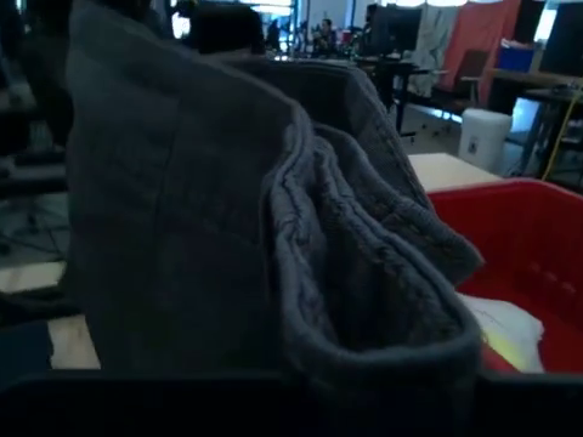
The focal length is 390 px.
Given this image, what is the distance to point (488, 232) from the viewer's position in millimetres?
686

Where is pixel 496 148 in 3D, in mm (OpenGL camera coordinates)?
(1695, 579, -3302)

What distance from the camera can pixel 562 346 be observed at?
1.953ft

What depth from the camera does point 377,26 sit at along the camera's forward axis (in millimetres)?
4305

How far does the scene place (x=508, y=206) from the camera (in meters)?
0.681

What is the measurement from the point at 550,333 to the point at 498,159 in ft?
10.126

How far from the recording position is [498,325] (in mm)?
514

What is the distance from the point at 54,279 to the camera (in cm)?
71.0

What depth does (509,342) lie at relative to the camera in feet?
1.640

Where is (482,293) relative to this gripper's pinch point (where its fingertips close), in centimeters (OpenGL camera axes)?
(32.4, -11.1, -58.0)

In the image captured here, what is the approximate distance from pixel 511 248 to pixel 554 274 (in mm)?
79

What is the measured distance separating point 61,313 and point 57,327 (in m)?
0.026

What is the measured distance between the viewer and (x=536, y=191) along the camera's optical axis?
2.186 ft

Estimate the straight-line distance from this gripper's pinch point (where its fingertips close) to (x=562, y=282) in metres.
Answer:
0.691

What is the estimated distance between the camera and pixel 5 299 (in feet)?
1.925

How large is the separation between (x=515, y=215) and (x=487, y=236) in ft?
0.199

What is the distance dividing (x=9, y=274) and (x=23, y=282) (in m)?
0.045

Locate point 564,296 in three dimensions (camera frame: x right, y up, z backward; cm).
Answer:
(44.0, -12.7, -64.2)

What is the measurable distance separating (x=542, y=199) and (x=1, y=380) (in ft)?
2.721

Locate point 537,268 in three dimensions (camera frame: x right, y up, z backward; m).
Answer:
(0.419, -0.086, -0.679)
